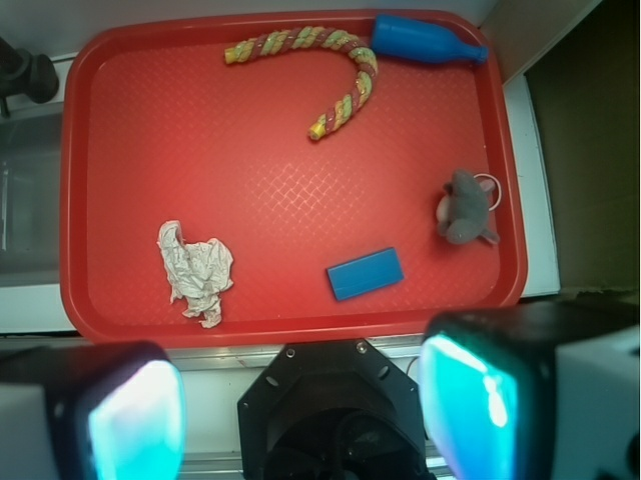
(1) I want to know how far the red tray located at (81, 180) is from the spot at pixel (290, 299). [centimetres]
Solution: approx. 21.2 centimetres
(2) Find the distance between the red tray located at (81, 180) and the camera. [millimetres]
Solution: approx. 281 millimetres
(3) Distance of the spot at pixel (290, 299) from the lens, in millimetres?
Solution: approx. 285 millimetres
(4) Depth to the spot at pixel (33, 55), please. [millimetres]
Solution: approx. 292 millimetres
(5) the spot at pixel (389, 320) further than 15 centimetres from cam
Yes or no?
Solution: yes
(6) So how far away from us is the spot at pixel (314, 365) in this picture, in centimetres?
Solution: approx. 25.9 centimetres
